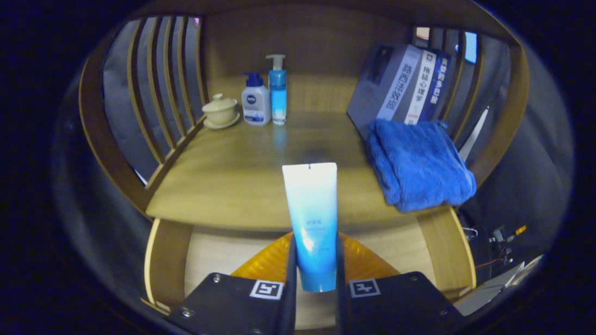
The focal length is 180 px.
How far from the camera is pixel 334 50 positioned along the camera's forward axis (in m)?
0.336

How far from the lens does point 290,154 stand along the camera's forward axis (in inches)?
12.25

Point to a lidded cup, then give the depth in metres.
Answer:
(219, 110), 0.338 metres

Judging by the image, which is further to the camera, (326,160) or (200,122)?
(200,122)

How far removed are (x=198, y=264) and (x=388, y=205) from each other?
35.2 cm

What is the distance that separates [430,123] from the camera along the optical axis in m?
0.272

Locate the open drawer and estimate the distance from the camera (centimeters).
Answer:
[209, 250], 27.4 centimeters

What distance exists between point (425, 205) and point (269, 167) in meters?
0.245

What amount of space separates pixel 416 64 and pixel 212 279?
0.407 meters

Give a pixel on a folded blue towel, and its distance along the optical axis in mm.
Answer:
[419,165], 204 mm

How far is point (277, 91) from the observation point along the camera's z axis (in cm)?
35.1

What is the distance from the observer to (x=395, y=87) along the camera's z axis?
0.261m

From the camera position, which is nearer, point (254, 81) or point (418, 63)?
point (418, 63)

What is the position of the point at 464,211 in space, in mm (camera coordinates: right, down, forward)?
(1130, 353, 787)

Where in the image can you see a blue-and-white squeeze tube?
(311,221)

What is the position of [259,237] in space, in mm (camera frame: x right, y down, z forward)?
(-75, 149, 306)

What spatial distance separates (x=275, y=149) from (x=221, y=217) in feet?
0.555

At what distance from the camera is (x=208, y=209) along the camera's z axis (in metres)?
0.214

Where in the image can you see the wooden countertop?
(238,177)

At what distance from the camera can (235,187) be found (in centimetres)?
24.7

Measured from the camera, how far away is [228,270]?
248 millimetres

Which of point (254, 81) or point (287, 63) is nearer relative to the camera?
point (254, 81)
